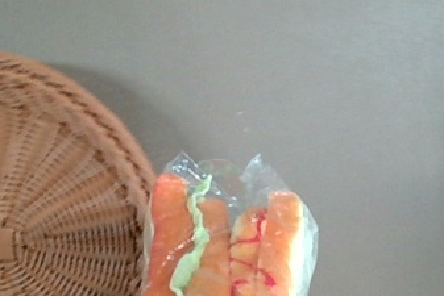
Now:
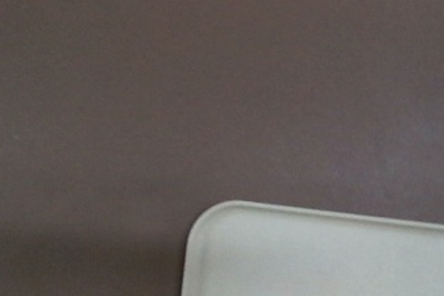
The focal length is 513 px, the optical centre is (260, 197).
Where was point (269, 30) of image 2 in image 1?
out of view
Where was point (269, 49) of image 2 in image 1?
out of view
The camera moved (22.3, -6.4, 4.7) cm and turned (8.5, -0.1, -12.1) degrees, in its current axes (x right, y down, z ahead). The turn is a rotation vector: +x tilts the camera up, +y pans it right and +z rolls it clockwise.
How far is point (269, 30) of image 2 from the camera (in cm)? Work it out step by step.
In image 1: out of view, so can't triangulate
Depth by eye: about 36.0 cm
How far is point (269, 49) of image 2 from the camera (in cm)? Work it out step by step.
In image 1: out of view, so can't triangulate
Depth by eye: about 36.0 cm
